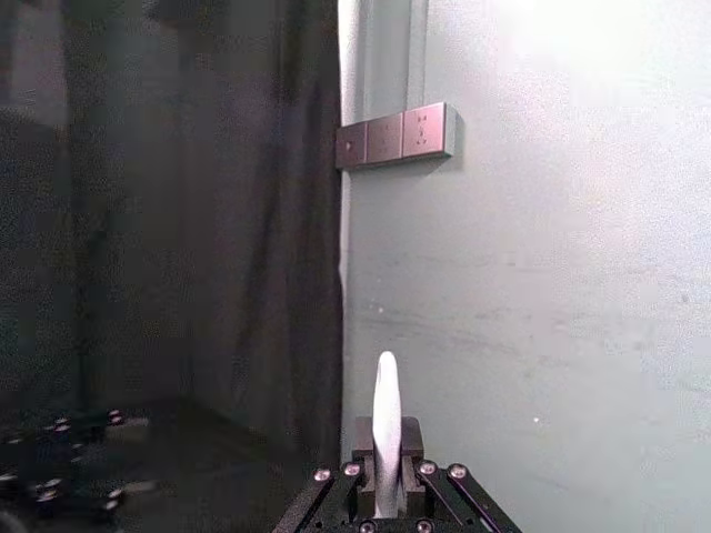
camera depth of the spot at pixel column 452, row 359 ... 31.2 in
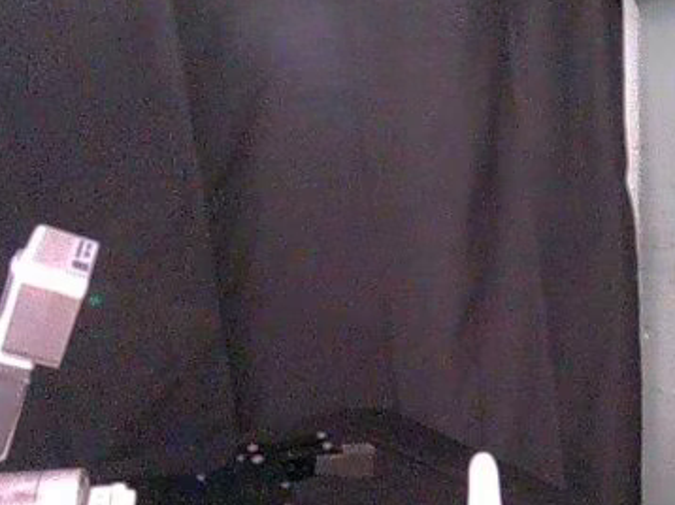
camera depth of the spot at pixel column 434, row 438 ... 31.2 in
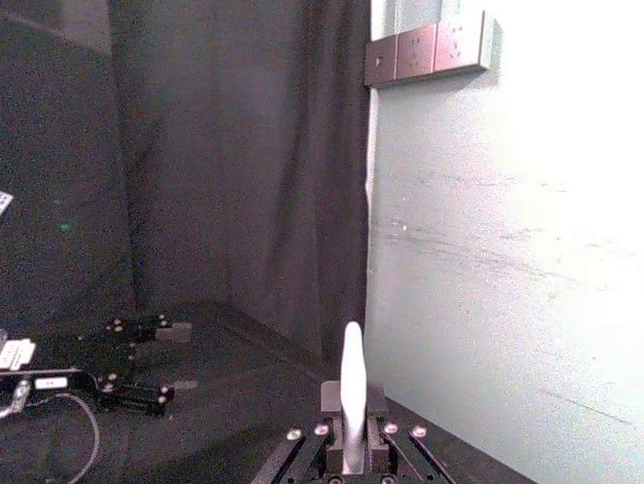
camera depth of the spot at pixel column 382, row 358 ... 36.9 in
